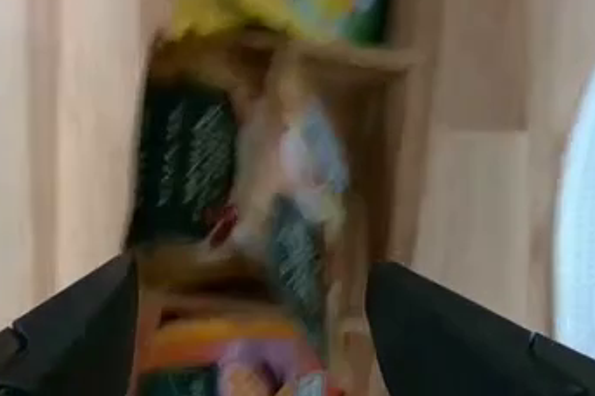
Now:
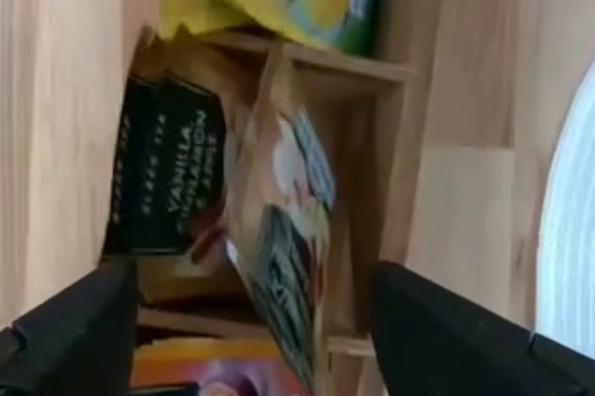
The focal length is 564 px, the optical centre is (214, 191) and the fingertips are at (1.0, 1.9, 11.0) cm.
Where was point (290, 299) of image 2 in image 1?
[300, 284]
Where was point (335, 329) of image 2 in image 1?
[349, 310]
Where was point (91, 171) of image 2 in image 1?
[113, 167]
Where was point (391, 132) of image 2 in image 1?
[400, 118]
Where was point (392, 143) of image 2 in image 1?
[401, 128]
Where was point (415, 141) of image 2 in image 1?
[424, 126]
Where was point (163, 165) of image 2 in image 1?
[180, 158]
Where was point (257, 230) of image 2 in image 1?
[267, 217]
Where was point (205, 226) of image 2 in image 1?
[220, 215]
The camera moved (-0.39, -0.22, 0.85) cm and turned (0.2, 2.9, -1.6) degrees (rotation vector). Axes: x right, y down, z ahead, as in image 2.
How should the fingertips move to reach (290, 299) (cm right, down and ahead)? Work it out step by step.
Same point in image 1: (300, 284)
Lens distortion: small
With the camera's turn undone = (300, 284) rotated by (-0.2, -2.9, 1.6) degrees = (268, 287)
Disparity in x = 268 − 290 = -22 px
Pixels from centre = 268 − 214 = 54 px
Depth = (focal length × move right − pixels from centre × move ahead) ÷ disparity = (564 × (-0.39) − 54 × 0.85) ÷ (-22) = (-219.96 − 45.9) ÷ (-22) = -265.86 ÷ (-22) = 12.1 cm
Right of the camera = (x − centre x) × depth ÷ focal length = (290 − 214) × 12.1 ÷ 564 = 1.6 cm
Down from the camera = (y − centre y) × depth ÷ focal length = (299 − 191) × 12.1 ÷ 564 = 2.3 cm
From the fingertips = (right, down, depth) − fingertips = (1.6, 2.3, 12.1) − (1.0, 1.9, 11.0) = (0.6, 0.4, 1.1) cm
Would closing now pinch that exact spot? maybe
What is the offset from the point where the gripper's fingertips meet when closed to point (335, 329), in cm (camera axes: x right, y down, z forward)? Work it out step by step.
Same point in image 1: (349, 310)
Lens distortion: small
With the camera's turn undone = (349, 310) rotated by (-0.2, -2.9, 1.6) degrees = (316, 314)
Disparity in x = 316 − 335 = -19 px
Pixels from centre = 316 − 214 = 102 px
Depth = (focal length × move right − pixels from centre × move ahead) ÷ disparity = (564 × (-0.39) − 102 × 0.85) ÷ (-19) = (-219.96 − 86.7) ÷ (-19) = -306.66 ÷ (-19) = 16.1 cm
Right of the camera = (x − centre x) × depth ÷ focal length = (335 − 214) × 16.1 ÷ 564 = 3.5 cm
Down from the camera = (y − centre y) × depth ÷ focal length = (329 − 191) × 16.1 ÷ 564 = 3.9 cm
From the fingertips = (right, down, depth) − fingertips = (3.5, 3.9, 16.1) − (1.0, 1.9, 11.0) = (2.5, 2.0, 5.1) cm
Would closing now pinch that exact spot? no
